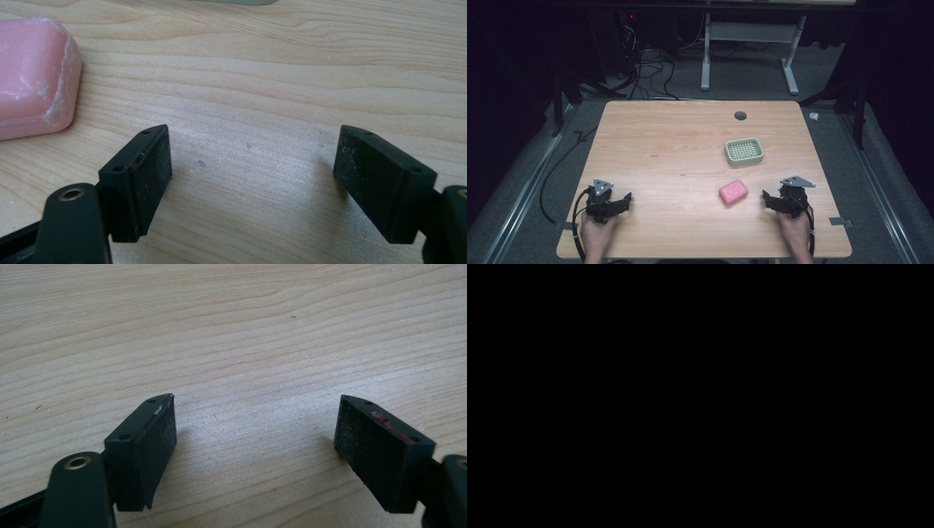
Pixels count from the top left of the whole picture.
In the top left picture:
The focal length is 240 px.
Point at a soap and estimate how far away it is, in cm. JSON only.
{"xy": [34, 77], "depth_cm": 9.8}
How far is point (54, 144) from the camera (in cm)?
11.1
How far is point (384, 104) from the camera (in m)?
0.122
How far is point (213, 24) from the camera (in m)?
0.149
